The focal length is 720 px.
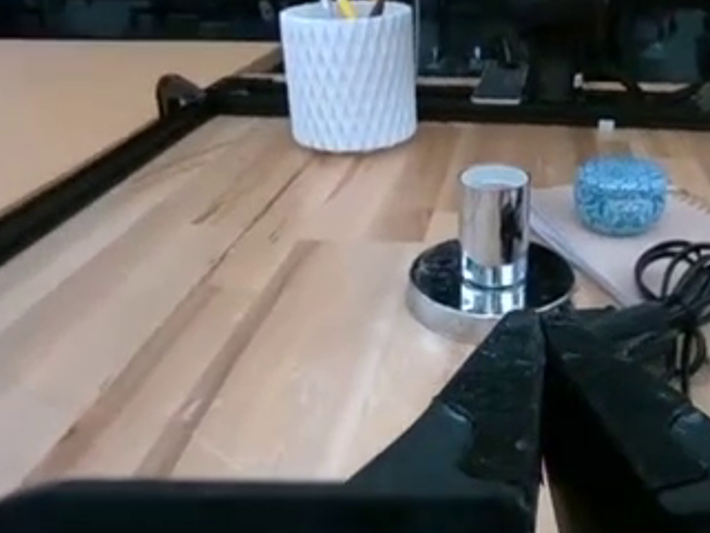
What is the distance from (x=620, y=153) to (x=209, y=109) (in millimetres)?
431

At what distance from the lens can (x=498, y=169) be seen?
393 mm

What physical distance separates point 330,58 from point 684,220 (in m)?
0.32

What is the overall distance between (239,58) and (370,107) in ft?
1.70

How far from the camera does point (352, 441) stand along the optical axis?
324 mm

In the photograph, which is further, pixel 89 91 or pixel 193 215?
pixel 89 91

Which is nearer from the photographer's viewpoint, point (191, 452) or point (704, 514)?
point (704, 514)

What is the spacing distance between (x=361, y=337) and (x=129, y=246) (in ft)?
0.67

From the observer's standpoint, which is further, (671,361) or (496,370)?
(671,361)

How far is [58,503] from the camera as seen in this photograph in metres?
0.04

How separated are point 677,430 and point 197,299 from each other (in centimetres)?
39.9

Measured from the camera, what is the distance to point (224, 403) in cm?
35.7

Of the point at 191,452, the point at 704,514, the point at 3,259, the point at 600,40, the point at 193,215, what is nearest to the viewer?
the point at 704,514

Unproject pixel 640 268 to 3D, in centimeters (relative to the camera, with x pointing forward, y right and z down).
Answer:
(39.9, 16.6, 0.2)

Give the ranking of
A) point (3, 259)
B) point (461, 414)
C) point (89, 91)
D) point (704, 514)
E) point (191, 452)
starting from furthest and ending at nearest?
point (89, 91), point (3, 259), point (191, 452), point (461, 414), point (704, 514)

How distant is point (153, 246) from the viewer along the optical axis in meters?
0.52

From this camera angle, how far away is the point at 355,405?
34.5 centimetres

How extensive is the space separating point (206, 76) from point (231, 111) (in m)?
0.22

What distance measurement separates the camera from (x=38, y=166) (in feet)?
2.26

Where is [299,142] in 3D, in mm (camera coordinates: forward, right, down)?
(691, -50, -119)

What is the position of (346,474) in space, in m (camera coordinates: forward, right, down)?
(0.309, -0.002, 0.087)

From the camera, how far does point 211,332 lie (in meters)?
0.41

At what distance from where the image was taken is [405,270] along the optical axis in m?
0.46
